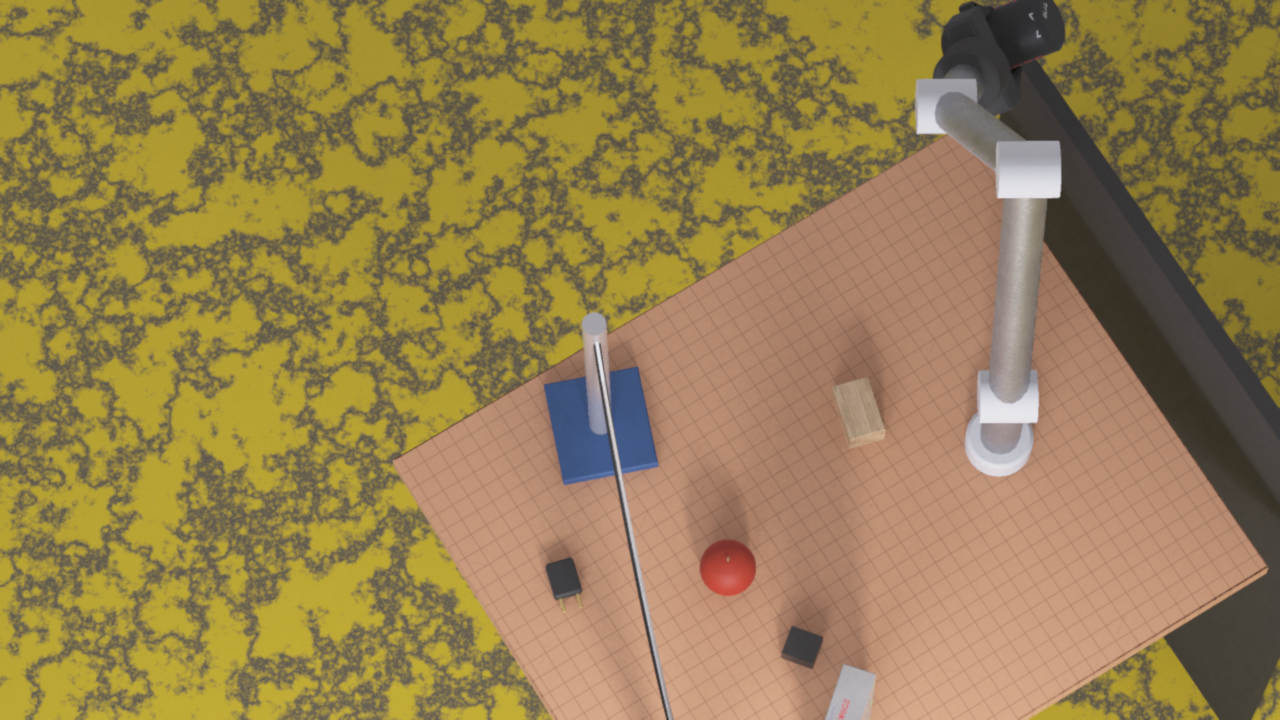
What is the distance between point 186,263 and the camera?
6.270 meters

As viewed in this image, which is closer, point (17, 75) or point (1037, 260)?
point (1037, 260)

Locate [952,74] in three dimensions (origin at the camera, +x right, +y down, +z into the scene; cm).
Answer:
(32.6, -29.8, 497.5)

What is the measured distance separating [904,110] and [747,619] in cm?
131.5

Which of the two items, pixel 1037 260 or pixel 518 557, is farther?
pixel 518 557

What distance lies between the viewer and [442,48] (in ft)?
20.868

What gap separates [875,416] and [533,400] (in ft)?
1.244

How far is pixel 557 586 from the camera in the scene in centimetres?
518.5

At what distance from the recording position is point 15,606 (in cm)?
612.6

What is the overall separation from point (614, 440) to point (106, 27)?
1.645m

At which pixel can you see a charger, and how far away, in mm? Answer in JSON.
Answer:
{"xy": [564, 581], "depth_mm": 5187}

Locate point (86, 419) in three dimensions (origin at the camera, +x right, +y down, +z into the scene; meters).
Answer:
(-0.721, 0.077, 6.204)

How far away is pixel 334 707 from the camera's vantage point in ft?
19.943

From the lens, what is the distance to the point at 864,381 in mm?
5232

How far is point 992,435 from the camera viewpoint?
515.1 centimetres

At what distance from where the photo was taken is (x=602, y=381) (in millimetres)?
4961

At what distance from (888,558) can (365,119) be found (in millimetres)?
1399

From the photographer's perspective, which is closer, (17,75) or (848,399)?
(848,399)
